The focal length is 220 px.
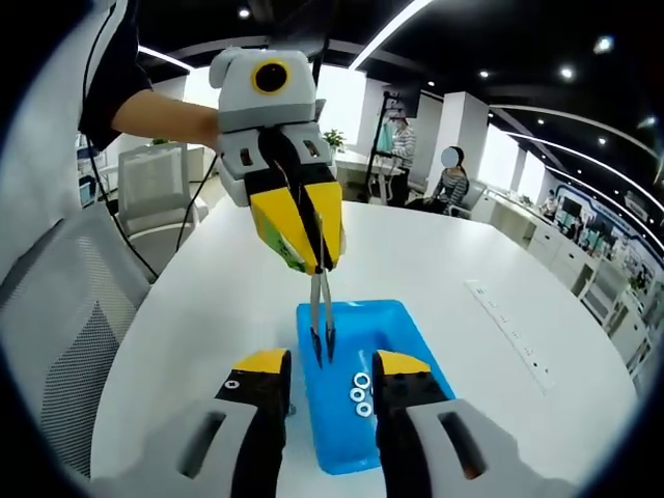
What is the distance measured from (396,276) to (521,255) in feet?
2.18

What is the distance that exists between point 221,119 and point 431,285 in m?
0.40

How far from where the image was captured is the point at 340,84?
3.30m

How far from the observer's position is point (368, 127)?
3.81 metres

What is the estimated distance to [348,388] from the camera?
0.626ft

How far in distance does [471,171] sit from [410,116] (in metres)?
2.89

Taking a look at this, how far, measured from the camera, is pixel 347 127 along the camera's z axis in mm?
3768

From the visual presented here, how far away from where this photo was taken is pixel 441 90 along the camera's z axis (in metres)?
3.12

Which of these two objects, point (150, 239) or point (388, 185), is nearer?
point (150, 239)

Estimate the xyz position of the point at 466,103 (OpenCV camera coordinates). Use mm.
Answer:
(2410, -2726, 2721)

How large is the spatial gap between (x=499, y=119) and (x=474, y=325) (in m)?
5.54

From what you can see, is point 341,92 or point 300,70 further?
point 341,92

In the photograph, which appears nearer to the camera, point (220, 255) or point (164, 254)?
point (220, 255)

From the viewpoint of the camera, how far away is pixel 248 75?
0.11m

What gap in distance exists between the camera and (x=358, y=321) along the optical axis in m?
0.25

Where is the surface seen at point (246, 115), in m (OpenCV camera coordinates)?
(-0.065, -0.103, 0.131)

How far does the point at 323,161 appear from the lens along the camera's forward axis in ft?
0.45

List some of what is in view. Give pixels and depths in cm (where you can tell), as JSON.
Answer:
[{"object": "white power strip", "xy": [507, 321], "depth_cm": 30.2}, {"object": "container", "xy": [398, 331], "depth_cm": 23.5}, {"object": "tweezers", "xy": [315, 312]}]
